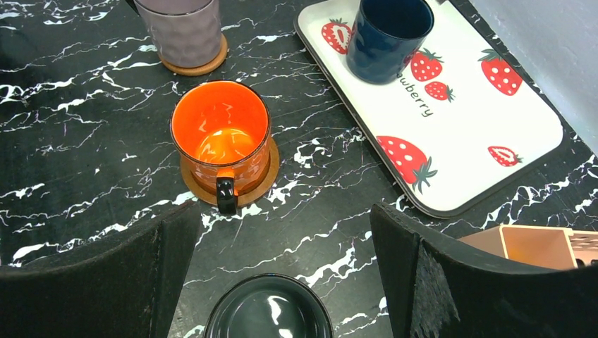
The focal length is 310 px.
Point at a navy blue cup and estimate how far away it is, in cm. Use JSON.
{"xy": [393, 24], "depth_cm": 37.4}
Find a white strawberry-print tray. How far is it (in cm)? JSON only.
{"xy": [460, 124], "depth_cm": 40.7}
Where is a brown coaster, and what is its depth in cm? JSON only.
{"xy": [198, 70], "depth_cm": 38.8}
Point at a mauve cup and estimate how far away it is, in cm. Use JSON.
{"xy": [181, 21], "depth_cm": 31.7}
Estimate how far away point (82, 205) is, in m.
0.318
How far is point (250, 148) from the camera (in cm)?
34.2
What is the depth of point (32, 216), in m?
0.308
